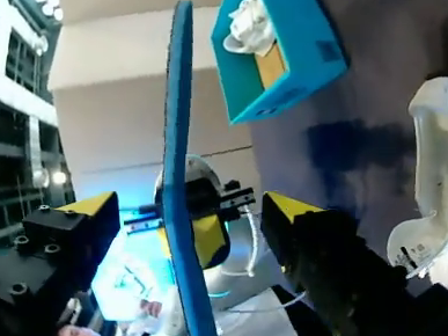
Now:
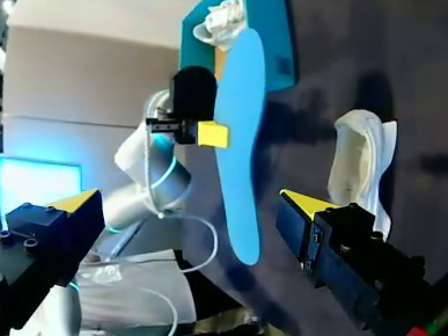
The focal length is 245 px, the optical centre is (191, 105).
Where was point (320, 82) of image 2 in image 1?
[377, 56]
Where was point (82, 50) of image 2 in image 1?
[129, 95]
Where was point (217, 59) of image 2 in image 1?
[259, 66]
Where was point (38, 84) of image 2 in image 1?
[95, 138]
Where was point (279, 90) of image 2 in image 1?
[332, 82]
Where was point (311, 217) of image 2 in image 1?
on the gripper
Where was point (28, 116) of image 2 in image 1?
[96, 169]
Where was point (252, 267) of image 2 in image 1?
hidden
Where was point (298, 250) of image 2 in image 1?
on the gripper
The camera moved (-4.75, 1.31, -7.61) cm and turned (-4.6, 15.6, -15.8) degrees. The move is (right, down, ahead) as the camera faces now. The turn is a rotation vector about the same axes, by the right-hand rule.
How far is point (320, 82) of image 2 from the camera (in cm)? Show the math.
In image 1: (377, 56)
Lens distortion: too large to triangulate
Depth ≈ 46.5 cm
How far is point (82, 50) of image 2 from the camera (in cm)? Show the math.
In image 1: (129, 95)
Lens distortion: too large to triangulate
Depth ≈ 158.0 cm
